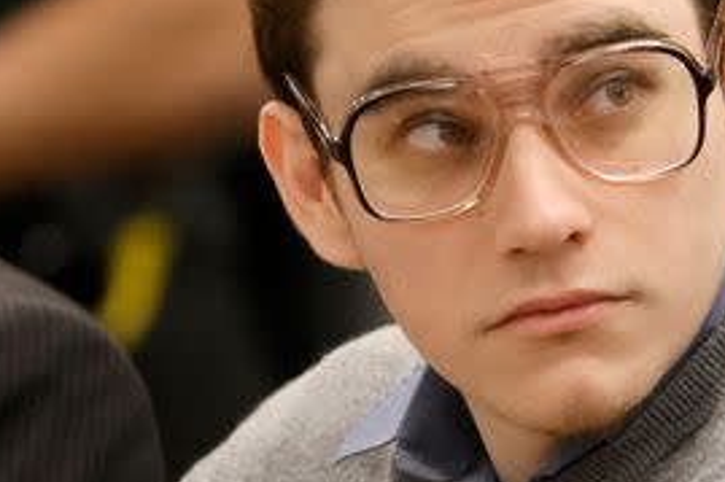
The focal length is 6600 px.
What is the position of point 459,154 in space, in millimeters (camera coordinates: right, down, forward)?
(54, -48, 3696)

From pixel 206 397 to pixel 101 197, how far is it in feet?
2.00

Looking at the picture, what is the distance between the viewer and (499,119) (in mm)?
3654

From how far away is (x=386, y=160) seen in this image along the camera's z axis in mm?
3771

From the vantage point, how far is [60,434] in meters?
4.58

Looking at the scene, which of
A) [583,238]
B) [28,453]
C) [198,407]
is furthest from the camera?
[198,407]

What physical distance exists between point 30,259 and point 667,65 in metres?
3.43

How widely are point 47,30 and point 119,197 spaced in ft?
0.65

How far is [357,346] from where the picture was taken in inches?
177

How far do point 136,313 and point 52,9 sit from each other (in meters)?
0.51

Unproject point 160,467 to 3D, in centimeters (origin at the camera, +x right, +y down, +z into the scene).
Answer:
(-14, 16, 469)

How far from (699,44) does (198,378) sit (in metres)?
2.76

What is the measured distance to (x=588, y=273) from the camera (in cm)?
362

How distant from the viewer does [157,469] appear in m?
4.68

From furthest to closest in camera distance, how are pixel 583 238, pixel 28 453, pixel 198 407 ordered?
pixel 198 407 → pixel 28 453 → pixel 583 238

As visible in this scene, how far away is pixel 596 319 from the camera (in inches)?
143

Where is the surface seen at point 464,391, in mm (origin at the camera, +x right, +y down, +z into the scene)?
(60, 88, 3849)

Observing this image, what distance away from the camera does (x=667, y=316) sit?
3.68 m

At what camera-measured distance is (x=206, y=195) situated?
6908 millimetres

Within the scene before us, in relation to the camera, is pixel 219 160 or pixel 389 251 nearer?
pixel 389 251

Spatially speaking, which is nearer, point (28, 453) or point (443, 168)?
point (443, 168)

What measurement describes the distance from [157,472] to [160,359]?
1871 mm
